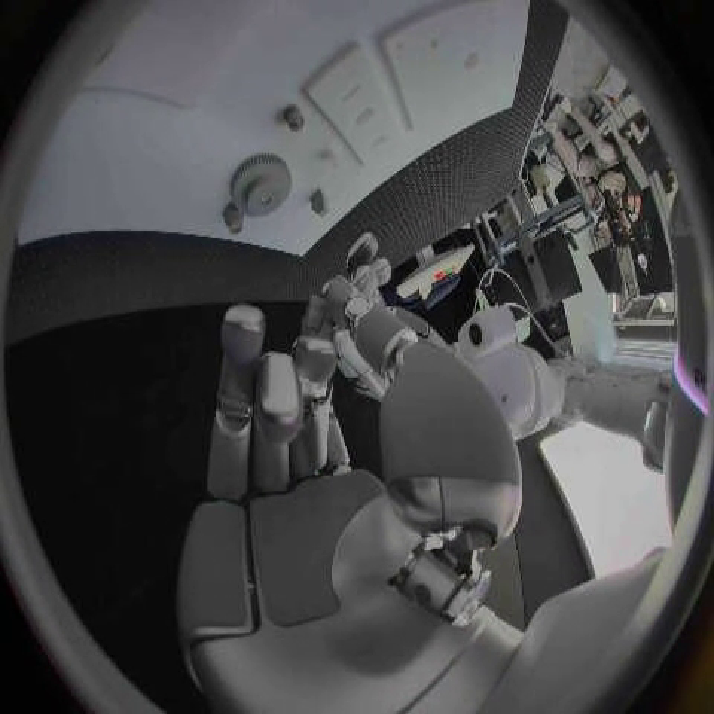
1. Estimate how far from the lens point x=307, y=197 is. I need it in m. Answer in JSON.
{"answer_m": 0.211}
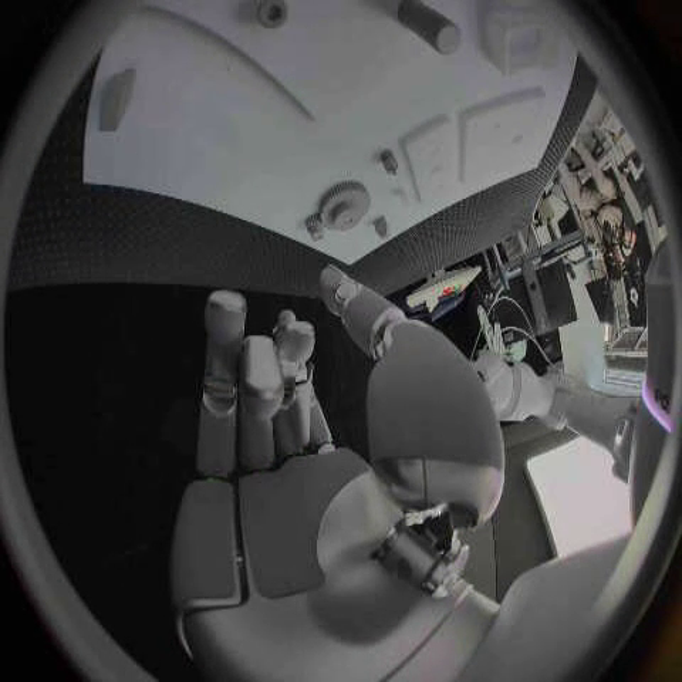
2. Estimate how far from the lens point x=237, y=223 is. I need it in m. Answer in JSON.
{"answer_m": 0.180}
